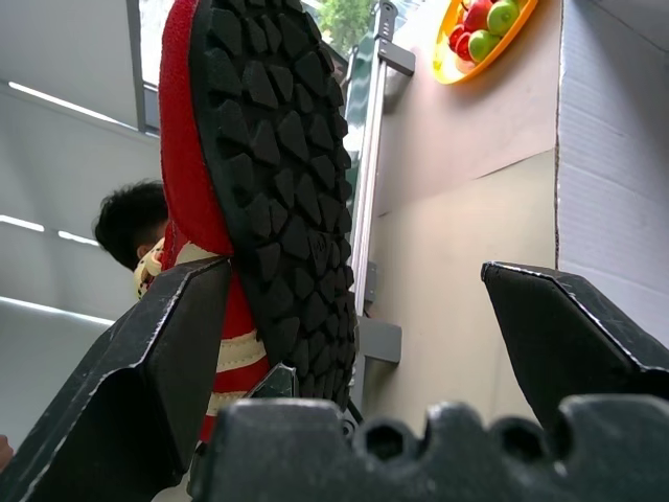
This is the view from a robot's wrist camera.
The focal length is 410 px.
Q: How far off is point [302, 169] from whoever took this picture in centimeters? Leave out the unit.
A: 13.9
Q: Distance between point [438, 75] and point [276, 429] please
Report lengths in centimeters. Leave out the unit.
A: 53.7
Q: What's farther from the viewpoint: point [276, 429] or point [438, 75]?
A: point [438, 75]
Q: Give an estimate of the distance between point [287, 379] and point [302, 169]. Report lengths in centimeters. Leave out the unit.
A: 7.5
Q: What is the distance between the camera and point [339, 152] in centimeters? Leave out the unit.
A: 16.2
Q: How far apart, point to point, are point [339, 152] and point [297, 361] in centimeters? Leave out the unit.
A: 8.1
